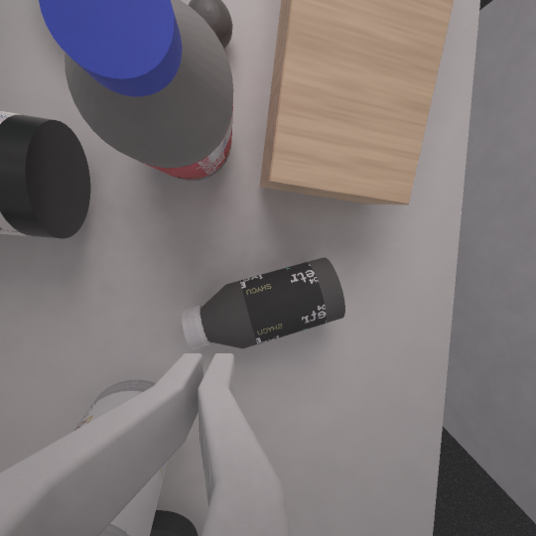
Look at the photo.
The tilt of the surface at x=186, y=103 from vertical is 32 degrees.
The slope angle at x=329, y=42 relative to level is 0 degrees.
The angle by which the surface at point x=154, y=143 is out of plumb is 32 degrees.
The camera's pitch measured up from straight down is 15 degrees.
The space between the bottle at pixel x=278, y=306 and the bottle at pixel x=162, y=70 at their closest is 3.1 inches.
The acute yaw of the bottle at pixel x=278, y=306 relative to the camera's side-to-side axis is 14 degrees.
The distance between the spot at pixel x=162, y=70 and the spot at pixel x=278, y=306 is 5.7 inches.
